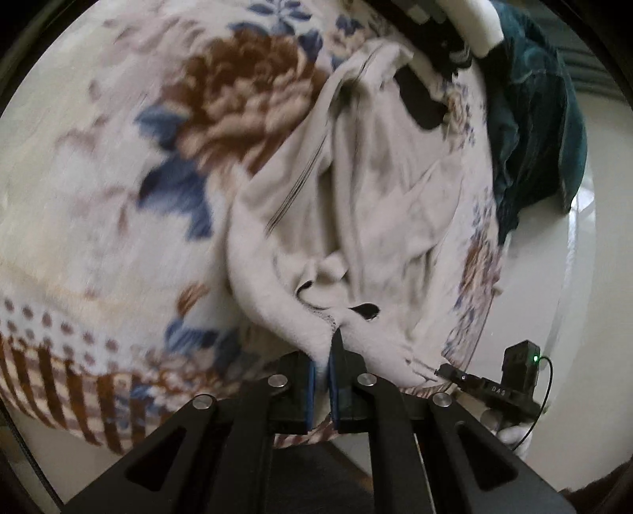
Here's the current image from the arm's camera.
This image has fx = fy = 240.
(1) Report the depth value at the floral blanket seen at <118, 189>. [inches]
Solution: 3.9 inches
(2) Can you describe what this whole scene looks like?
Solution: A black gripper reaches in from the bottom and holds the edge of a beige garment lying on a floral cloth with a brown checked border. Dark blue denim-like fabric and a black and white item lie near the top right. A pale, shiny floor shows on the right side.
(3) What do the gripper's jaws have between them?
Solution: The jaws are pinching the edge of a light beige piece of clothing.
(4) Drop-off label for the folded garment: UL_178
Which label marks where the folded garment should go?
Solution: The folded garment should go to UL_178.
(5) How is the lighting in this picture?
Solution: The lighting is fairly dim and soft, with the corners of the picture going dark.
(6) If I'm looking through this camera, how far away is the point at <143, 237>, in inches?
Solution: 4.7 inches
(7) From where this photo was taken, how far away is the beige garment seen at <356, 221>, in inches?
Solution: 7.3 inches
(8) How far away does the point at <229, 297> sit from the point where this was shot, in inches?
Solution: 6.4 inches
